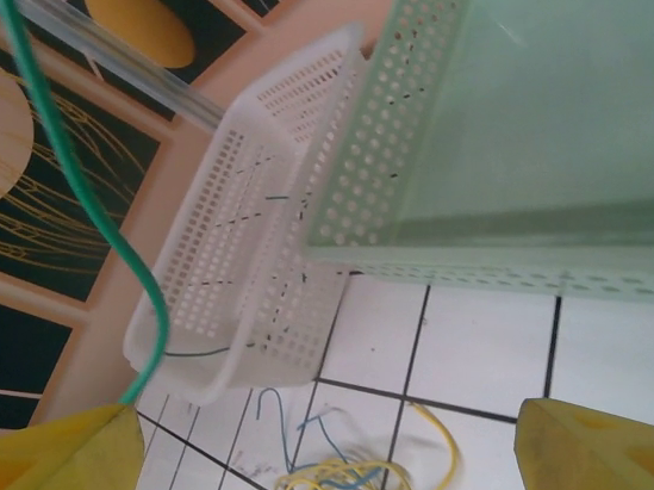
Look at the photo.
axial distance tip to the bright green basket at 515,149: 275 millimeters.
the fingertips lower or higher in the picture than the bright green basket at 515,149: Lower.
